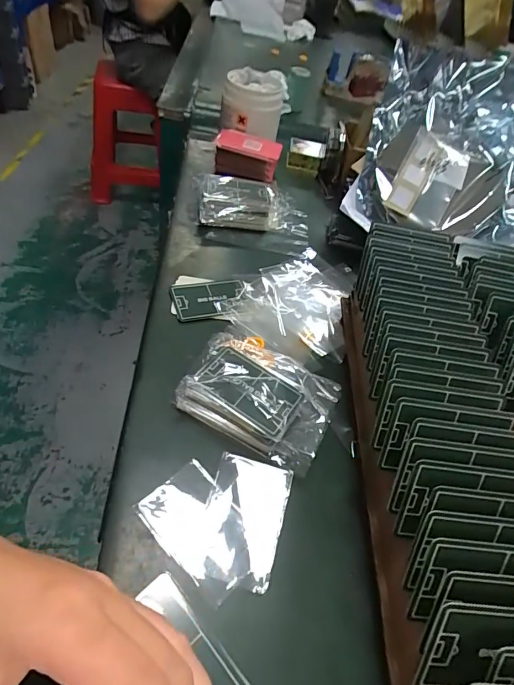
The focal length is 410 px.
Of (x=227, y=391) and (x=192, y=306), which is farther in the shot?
(x=192, y=306)

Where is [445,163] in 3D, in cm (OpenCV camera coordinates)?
(24.9, -23.6, 54.2)

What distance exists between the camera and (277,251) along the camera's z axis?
0.528 meters

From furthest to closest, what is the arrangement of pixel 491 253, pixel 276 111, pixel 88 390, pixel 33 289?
pixel 33 289 > pixel 88 390 > pixel 276 111 > pixel 491 253

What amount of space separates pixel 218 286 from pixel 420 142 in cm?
34.0

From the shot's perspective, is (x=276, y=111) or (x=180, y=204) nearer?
(x=180, y=204)

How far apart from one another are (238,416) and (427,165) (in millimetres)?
432

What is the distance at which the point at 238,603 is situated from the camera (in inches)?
10.60

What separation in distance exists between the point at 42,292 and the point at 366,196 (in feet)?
4.094

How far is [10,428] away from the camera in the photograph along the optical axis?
1108 millimetres

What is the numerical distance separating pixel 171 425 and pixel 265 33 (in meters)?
1.143

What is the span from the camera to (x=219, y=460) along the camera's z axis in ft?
1.070

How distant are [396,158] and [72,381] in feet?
3.494

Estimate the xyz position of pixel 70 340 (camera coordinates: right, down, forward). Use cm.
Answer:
(-59.7, -0.6, 131.5)

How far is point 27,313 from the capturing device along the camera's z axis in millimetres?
1366

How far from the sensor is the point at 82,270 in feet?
5.092

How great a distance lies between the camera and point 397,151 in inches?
21.73

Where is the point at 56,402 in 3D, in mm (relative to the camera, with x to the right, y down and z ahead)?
(-576, 174, 1179)

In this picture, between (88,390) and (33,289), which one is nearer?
(88,390)

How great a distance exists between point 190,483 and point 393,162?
480 mm

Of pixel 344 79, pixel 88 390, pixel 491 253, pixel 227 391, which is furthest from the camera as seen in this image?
pixel 88 390

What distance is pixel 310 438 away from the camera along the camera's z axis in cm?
34.4

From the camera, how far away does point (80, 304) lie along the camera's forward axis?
1.432m
